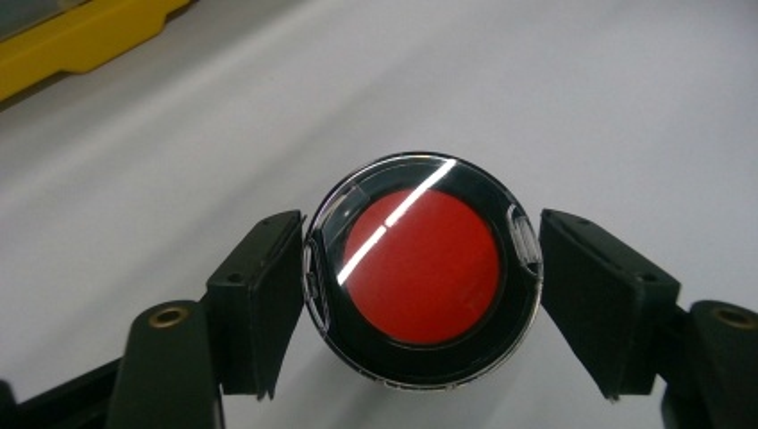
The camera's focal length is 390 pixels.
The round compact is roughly 52 millimetres across.
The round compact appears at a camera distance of 84 millimetres.
